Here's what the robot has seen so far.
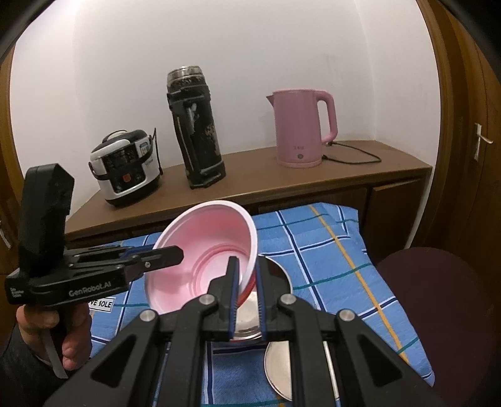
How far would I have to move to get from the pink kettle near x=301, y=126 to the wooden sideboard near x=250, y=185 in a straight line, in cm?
22.3 centimetres

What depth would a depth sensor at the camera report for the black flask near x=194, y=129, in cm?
43.6 centimetres

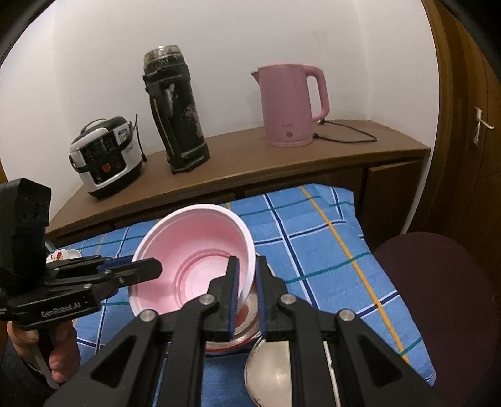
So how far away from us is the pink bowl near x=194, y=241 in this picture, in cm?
18.3 centimetres

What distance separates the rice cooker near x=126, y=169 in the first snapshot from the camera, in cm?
45.1 centimetres

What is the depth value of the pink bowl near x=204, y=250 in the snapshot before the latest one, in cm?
19.2 centimetres

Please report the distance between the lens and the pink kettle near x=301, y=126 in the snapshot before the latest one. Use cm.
47.6 centimetres

